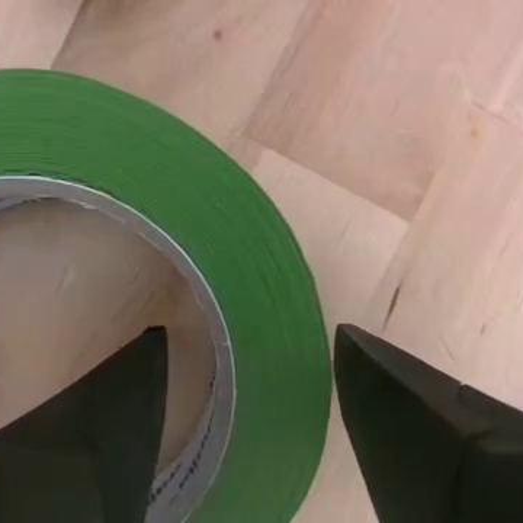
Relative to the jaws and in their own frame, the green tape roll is 42 millimeters to the left, 50 millimeters up and 6 millimeters back.
